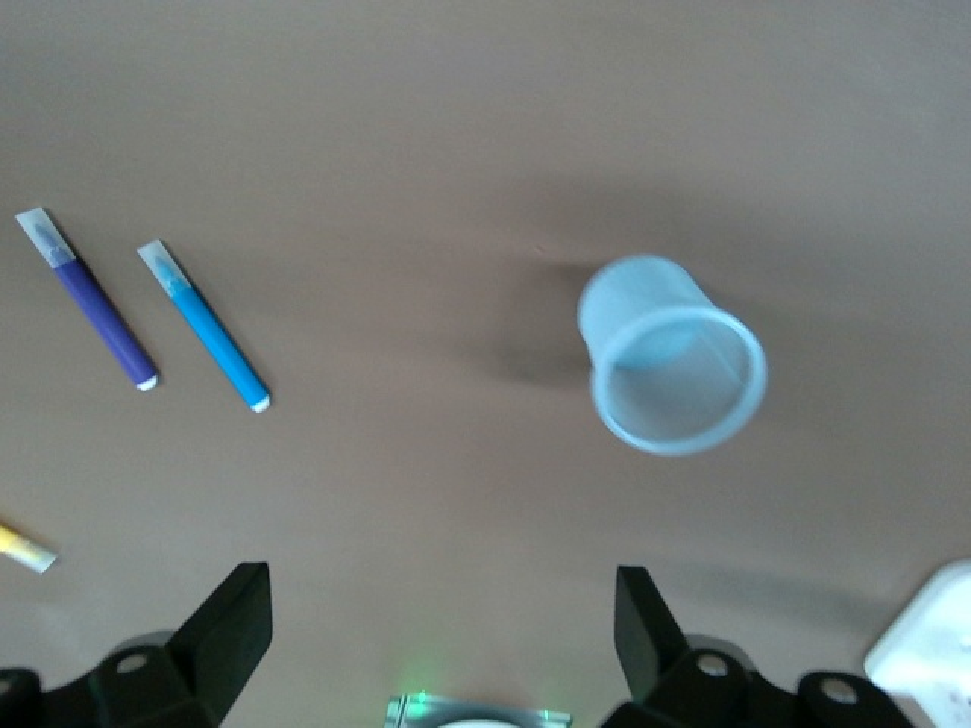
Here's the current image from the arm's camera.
**Is the gripper's horizontal pixel coordinate smaller or larger than the blue cup's, when x is measured from the right edge of the camera image?
1) smaller 2) larger**
2

**In a per-half count of items, which half's total, left or right, does the blue cup not add to?
1) left 2) right**
1

